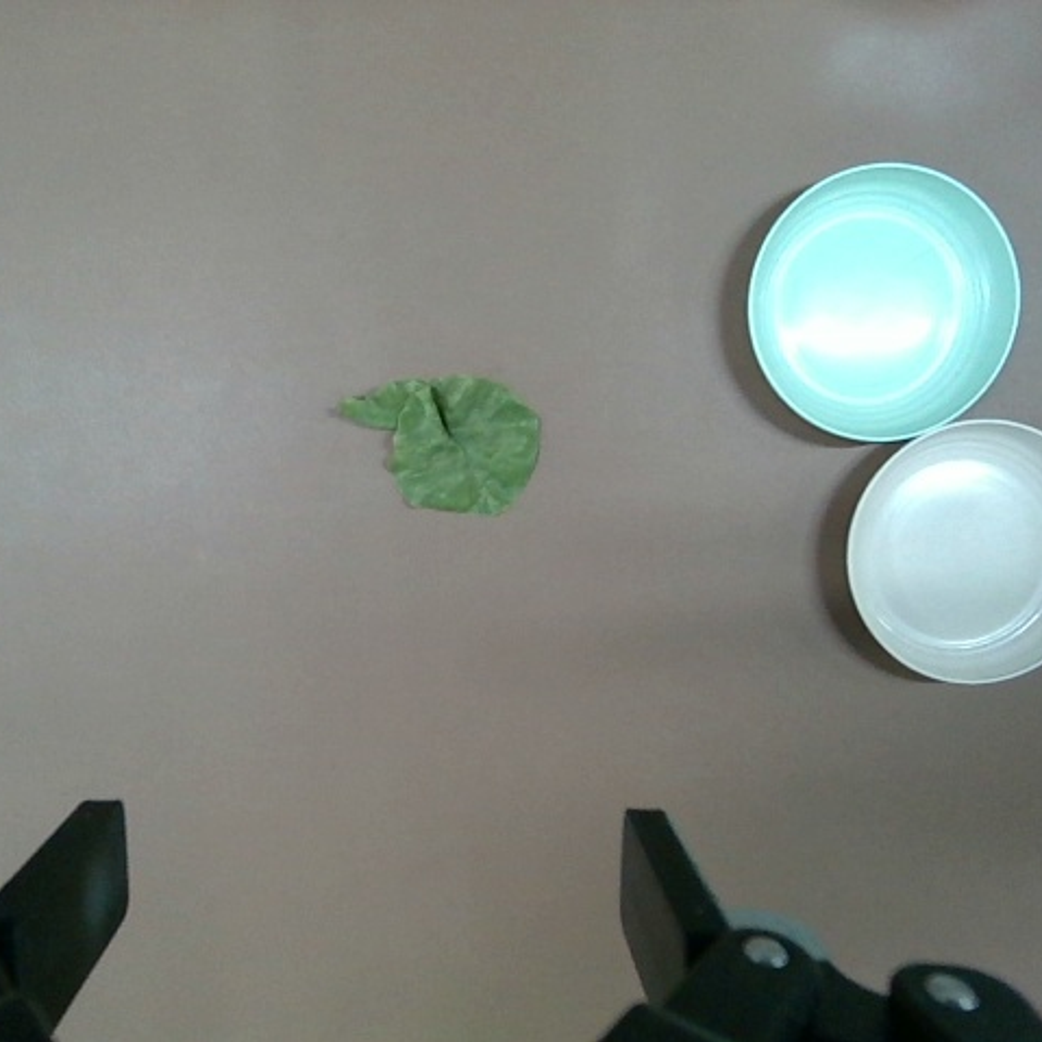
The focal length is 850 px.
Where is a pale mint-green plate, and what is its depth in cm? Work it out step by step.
Position in the image: (884, 305)
Edges: (884, 164), (884, 440)
Size in pixels = 440 - 164 = 276 px
True size ≈ 19.9 cm
Depth = focal length × true size / size in pixels = 850 × 19.9 / 276 = 61.3 cm
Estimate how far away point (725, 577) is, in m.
0.647
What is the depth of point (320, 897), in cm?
66.5
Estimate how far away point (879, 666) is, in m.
0.653
